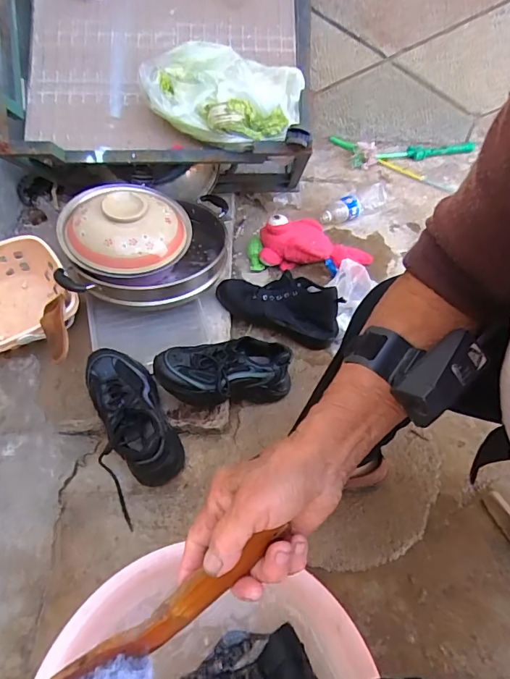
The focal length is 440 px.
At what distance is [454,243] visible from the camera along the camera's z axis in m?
0.298

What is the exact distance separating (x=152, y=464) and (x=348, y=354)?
1.436 ft

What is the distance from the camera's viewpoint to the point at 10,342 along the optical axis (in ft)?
2.566

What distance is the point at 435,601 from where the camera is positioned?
0.601 m

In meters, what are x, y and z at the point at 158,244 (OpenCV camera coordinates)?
(-0.189, -0.186, 0.850)

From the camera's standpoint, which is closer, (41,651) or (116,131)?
(41,651)

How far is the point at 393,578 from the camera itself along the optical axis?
62.7 centimetres

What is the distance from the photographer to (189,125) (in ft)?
2.813

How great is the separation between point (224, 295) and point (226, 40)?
22.77 inches

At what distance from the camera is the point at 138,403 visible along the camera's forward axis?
69.2 cm

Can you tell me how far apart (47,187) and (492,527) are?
120.8cm

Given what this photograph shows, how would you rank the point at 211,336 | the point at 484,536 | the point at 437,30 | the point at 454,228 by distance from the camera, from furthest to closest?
the point at 437,30 → the point at 211,336 → the point at 484,536 → the point at 454,228

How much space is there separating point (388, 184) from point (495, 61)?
48.7 centimetres

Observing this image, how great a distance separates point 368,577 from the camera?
24.76 inches

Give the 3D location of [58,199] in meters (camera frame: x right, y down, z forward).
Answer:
(-0.528, -0.376, 1.169)

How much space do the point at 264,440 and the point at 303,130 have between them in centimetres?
56.7

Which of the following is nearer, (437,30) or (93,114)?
(93,114)

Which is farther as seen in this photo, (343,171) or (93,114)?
(343,171)

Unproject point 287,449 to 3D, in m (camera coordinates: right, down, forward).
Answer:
(0.021, 0.072, 0.283)

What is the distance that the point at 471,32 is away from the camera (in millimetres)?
1258

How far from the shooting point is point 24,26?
0.936 m

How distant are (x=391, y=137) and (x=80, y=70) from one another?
1.007 m

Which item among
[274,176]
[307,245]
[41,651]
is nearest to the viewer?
[41,651]
